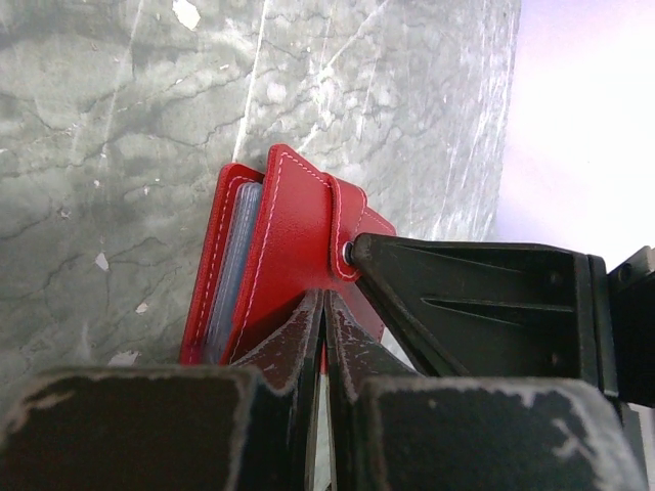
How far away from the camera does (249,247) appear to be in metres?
0.125

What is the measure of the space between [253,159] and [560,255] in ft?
0.359

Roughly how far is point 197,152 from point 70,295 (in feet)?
0.164

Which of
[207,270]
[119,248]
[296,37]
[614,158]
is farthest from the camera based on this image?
[614,158]

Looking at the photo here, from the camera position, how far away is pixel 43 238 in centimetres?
8.6

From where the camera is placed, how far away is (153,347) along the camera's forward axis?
0.114 meters

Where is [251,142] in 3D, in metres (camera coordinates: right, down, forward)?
(-0.025, -0.035, 0.133)

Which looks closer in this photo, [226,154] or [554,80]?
[226,154]

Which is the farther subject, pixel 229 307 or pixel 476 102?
pixel 476 102

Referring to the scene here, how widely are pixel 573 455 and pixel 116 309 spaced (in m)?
0.102

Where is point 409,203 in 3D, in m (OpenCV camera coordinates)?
(0.054, -0.029, 0.261)

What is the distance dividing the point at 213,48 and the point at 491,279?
0.396ft

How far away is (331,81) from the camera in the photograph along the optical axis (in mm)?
165

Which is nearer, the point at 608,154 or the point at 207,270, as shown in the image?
the point at 207,270

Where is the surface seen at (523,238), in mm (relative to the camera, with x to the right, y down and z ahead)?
(278, -13, 562)

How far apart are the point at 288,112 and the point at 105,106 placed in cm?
6.8

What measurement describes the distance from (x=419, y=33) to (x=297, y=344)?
21.0 centimetres

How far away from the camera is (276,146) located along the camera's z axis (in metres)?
0.125

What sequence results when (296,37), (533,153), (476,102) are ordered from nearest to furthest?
(296,37)
(476,102)
(533,153)

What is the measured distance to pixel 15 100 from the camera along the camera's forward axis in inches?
3.07

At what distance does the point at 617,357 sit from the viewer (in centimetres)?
13.3

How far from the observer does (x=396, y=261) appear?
15.4 cm

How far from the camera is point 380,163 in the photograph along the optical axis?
0.706ft
